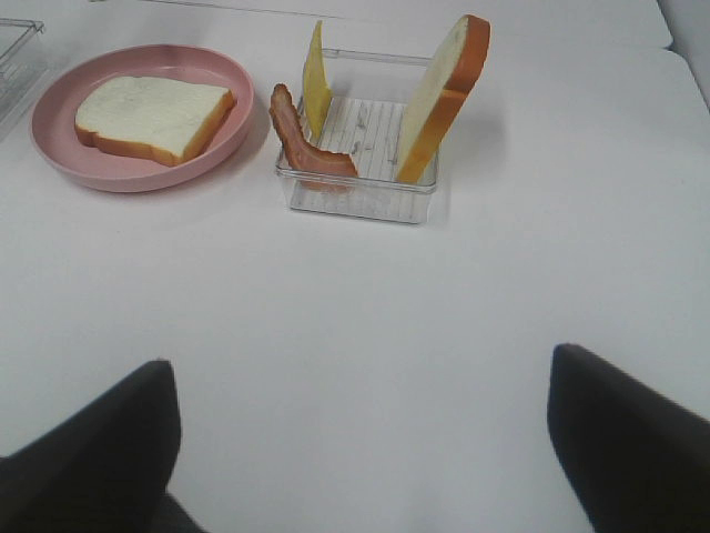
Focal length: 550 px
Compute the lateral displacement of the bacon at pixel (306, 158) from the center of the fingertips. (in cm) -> left: 3cm
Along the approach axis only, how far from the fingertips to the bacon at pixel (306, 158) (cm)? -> around 36cm
